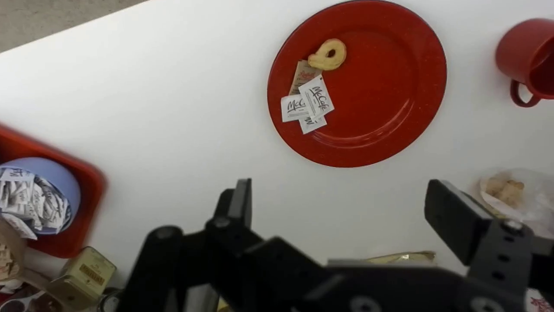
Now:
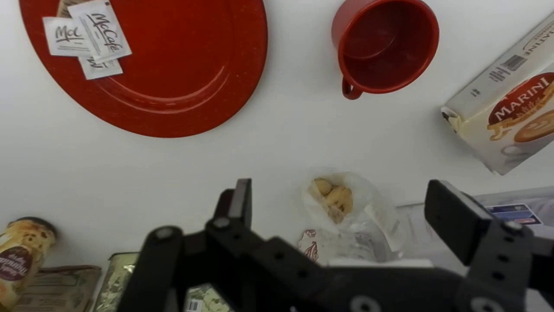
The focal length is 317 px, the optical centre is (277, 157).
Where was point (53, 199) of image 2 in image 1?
[264, 231]
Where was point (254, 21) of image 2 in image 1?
[436, 65]
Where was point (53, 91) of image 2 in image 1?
[276, 147]
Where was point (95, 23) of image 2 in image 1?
[314, 93]
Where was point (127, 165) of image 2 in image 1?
[322, 194]
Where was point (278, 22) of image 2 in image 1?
[450, 60]
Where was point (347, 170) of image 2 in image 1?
[513, 166]
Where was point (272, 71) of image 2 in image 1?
[444, 98]
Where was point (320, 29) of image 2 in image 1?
[485, 57]
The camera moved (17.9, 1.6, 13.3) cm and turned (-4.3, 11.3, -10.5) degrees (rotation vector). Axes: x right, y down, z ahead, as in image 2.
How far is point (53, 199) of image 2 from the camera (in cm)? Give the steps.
In image 1: (264, 231)
Lens distortion: small
Without the rotation = (264, 231) rotated by (4.3, -11.3, 10.5) degrees = (189, 199)
Shift in x = 189 - 53 = 136 px
Pixels from centre = 189 - 277 = -88 px
Depth = (focal length × move right - pixels from centre × move ahead) / shift = (317 × 17.9 - (-88) × 13.3) / 136 = (5674.3 - (-1170.4)) / 136 = 6844.7 / 136 = 50.3 cm
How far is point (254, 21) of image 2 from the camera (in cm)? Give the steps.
In image 1: (436, 65)
Lens distortion: small
Without the rotation = (436, 65) rotated by (4.3, -11.3, 10.5) degrees = (382, 71)
Shift in x = 382 - 254 = 128 px
Pixels from centre = 382 - 277 = 105 px
Depth = (focal length × move right - pixels from centre × move ahead) / shift = (317 × 17.9 - 105 × 13.3) / 128 = (5674.3 - 1396.5) / 128 = 4277.8 / 128 = 33.4 cm
